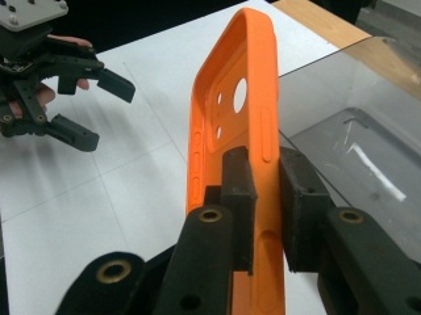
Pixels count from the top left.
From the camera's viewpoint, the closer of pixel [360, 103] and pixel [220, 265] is pixel [220, 265].
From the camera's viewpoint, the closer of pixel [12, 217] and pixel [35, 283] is pixel [35, 283].
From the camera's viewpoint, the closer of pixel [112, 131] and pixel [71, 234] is pixel [71, 234].
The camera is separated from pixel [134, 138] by 37 cm.
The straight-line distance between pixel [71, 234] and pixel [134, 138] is 13 cm.
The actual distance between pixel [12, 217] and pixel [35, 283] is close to 9 cm.
